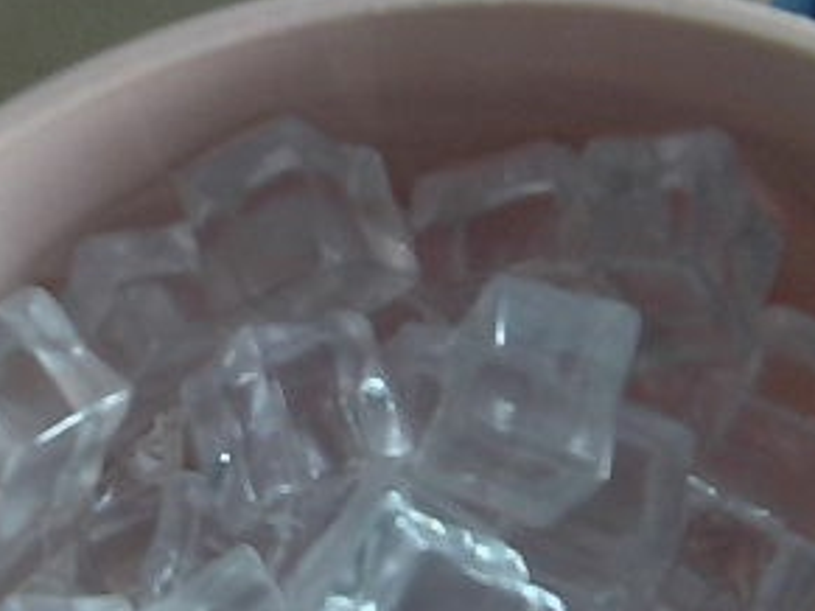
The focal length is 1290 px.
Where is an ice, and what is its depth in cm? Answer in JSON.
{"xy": [516, 444], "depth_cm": 16.0}
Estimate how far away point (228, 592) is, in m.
0.172
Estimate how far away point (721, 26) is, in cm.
13.2
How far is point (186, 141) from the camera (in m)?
0.160
